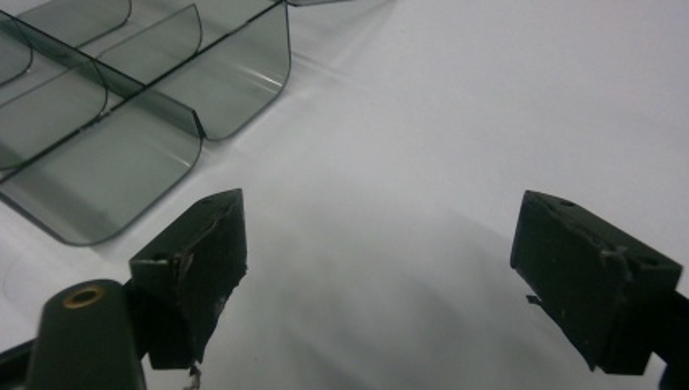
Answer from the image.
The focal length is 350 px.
Question: Determine whether pixel [294, 151] is positioned at a distance of less than 9cm from the camera. Yes or no?
Answer: no

Question: How far does pixel [96, 127] lie from the point of view of this shot? I need it in cm. Round it. Reply in plain English.
Answer: About 16cm from the camera.

Question: Quick one: depth of the point at [122, 122]? I need it in cm. Round it. Reply in plain English.
Answer: About 16cm.

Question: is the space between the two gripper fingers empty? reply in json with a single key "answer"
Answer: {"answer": "yes"}

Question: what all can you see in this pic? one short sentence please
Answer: a clear smoky divider or tray with rounded panels and two dark gripper fingers over a white surface.

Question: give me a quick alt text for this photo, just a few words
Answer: open gripper near a see-through divided organizer

